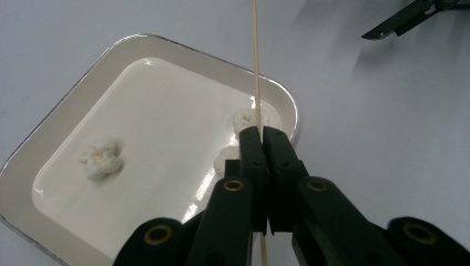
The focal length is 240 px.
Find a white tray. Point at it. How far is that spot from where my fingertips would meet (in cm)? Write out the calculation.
Where the fingertips would meet: pixel (255, 149), depth: about 11.4 cm
White tray: pixel (159, 95), depth: about 18.1 cm
Forward = object depth - fingertip depth = 18.1 - 11.4 = 6.7 cm
Right of the fingertips: about -6.7 cm
Down from the fingertips: about -3.6 cm
Total distance = sqrt(forward^2 + right^2 + down^2) = sqrt(6.7^2 + (-6.7)^2 + (-3.6)^2) = 10.1 cm
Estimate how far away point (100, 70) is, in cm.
17.7
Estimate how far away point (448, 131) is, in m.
0.16
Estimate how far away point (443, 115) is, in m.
0.17
